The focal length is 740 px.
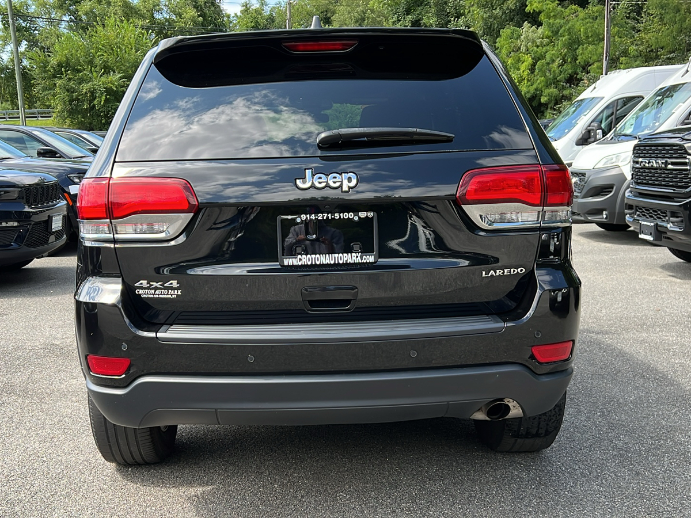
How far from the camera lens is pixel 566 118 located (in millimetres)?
14014

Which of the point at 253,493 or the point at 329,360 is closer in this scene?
the point at 329,360

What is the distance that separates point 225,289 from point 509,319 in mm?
1033

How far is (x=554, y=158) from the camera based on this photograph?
278 cm

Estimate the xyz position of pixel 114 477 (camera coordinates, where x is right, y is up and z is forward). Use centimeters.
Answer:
(-101, -96, 320)

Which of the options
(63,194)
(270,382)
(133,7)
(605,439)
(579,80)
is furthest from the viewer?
(133,7)

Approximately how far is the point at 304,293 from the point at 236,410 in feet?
1.57

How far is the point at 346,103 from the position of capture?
109 inches

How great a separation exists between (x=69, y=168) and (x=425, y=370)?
26.2ft

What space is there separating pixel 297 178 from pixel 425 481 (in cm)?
146

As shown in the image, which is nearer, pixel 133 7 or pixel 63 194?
pixel 63 194

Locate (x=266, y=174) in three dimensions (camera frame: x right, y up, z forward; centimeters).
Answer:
(-28, 30, 260)

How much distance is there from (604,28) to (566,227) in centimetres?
2981

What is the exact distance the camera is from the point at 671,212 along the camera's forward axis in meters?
7.51

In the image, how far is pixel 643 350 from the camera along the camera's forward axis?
202 inches

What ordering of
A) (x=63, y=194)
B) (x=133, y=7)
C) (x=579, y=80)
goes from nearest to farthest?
(x=63, y=194) < (x=579, y=80) < (x=133, y=7)

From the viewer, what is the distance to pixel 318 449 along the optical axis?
352 cm

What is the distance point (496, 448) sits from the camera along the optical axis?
3.42 metres

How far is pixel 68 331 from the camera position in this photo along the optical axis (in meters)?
5.64

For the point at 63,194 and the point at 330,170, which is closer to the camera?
the point at 330,170

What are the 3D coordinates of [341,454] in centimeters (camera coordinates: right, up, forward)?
(-2, -91, 346)

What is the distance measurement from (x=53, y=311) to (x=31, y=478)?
3.42 m

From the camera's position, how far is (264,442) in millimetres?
3601
